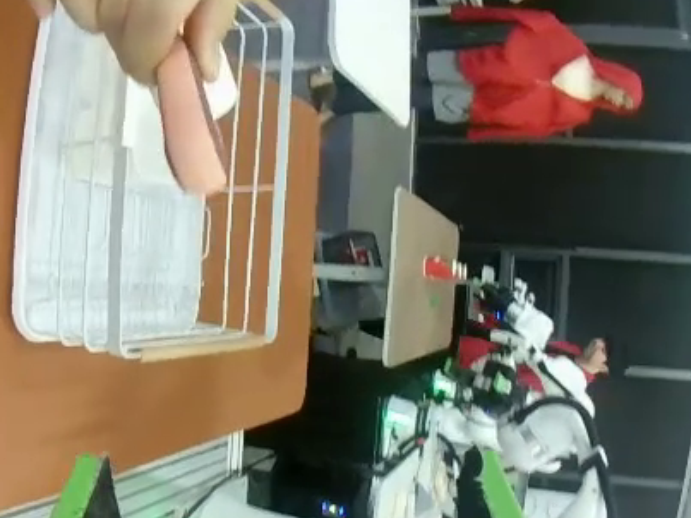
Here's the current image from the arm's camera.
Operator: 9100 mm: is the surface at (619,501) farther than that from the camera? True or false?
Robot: false
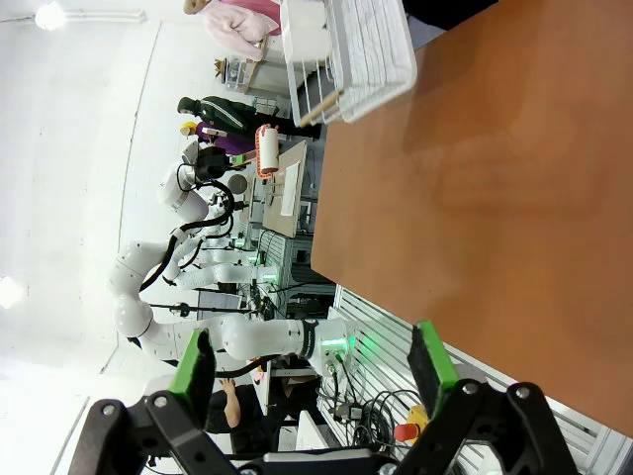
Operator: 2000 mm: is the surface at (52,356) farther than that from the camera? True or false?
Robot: true
